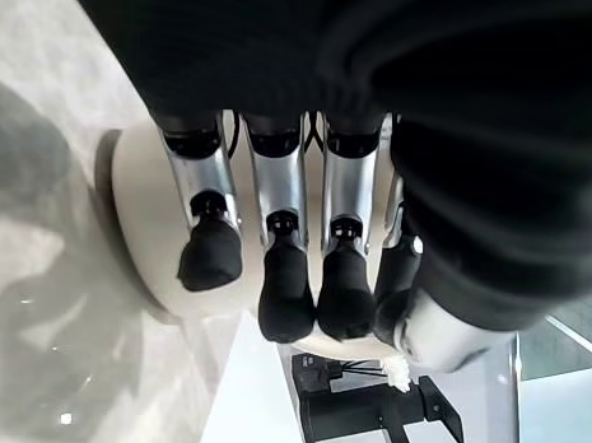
Not the pixel distance, the real one: how far is the spot at x=80, y=10 from the spot at x=366, y=14, in cm? Reply in plain English. Answer: roughly 13.6 cm
Looking at this photo, is the spot at x=357, y=47 or the spot at x=107, y=52 farther from where the picture was taken? Reply in plain English. Answer: I think the spot at x=107, y=52.
So how far away from us is the spot at x=450, y=340 in this picture, in cm? Reply in plain English. Answer: 8.4 cm or so.
Distance from the spot at x=357, y=47 to the spot at x=77, y=55, in cm? Reply in plain English. Answer: Roughly 12.0 cm.
Please tell me the depth of the spot at x=366, y=14 as seen from the camera. Give it in cm. Reply in plain English. Answer: About 5.3 cm from the camera.
